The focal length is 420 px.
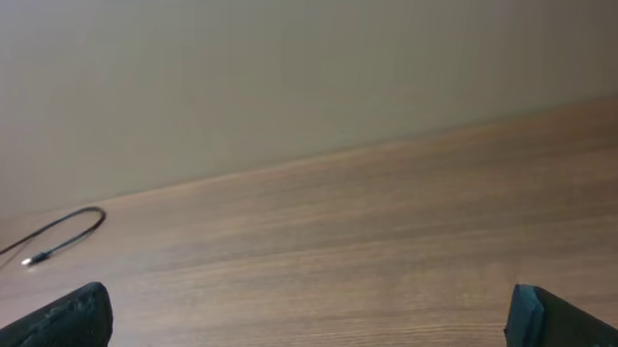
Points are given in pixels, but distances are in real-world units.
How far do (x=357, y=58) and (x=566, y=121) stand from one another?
0.287 meters

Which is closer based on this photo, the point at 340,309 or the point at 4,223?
the point at 340,309

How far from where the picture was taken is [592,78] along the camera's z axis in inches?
21.33

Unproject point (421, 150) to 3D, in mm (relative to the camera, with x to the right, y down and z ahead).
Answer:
(157, -33, 577)

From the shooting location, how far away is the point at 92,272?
565mm

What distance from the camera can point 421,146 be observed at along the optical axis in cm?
58.4

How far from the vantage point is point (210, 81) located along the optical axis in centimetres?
63.2

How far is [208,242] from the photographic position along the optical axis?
54.2 cm

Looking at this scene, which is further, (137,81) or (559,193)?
(137,81)

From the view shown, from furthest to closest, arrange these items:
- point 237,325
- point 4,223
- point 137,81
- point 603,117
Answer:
point 4,223 > point 137,81 > point 603,117 > point 237,325

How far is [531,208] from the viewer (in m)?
0.410

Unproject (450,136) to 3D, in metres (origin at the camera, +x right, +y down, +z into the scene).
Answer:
(0.201, -0.053, 0.583)

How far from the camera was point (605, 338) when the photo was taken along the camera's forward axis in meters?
0.069

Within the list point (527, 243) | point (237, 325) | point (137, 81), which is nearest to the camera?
point (527, 243)

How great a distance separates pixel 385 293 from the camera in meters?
0.375

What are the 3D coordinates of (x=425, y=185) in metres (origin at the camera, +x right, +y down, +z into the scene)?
(0.141, 0.014, 0.502)

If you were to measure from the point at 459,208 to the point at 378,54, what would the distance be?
0.248 m

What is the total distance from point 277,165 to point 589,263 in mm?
451

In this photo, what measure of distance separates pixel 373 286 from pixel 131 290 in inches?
11.59

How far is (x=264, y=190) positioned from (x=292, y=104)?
137 mm

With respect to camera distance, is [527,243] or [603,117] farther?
[603,117]

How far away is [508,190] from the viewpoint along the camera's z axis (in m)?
0.444

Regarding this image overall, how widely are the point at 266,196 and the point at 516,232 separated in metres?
0.333
